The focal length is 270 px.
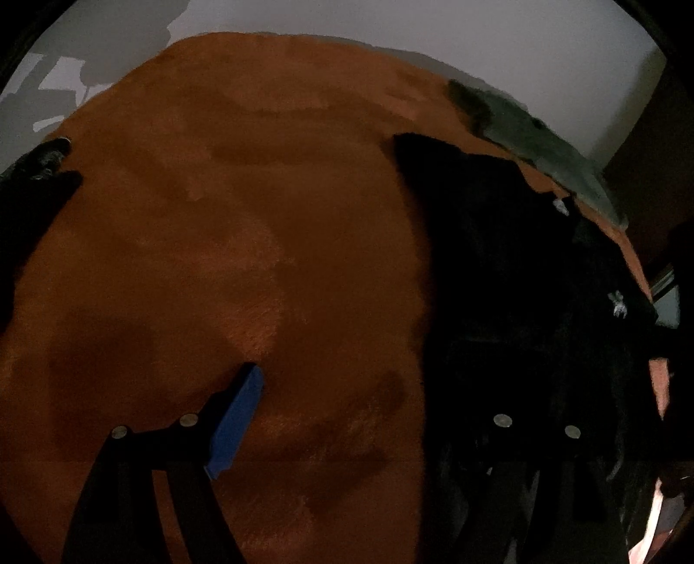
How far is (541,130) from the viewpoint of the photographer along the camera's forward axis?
0.46 metres

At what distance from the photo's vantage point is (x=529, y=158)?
342 mm

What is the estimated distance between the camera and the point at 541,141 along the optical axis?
41.1 centimetres

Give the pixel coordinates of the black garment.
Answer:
(499,260)

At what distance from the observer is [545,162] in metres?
0.35

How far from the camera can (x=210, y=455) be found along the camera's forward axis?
0.06 meters

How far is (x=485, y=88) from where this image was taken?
0.67 metres
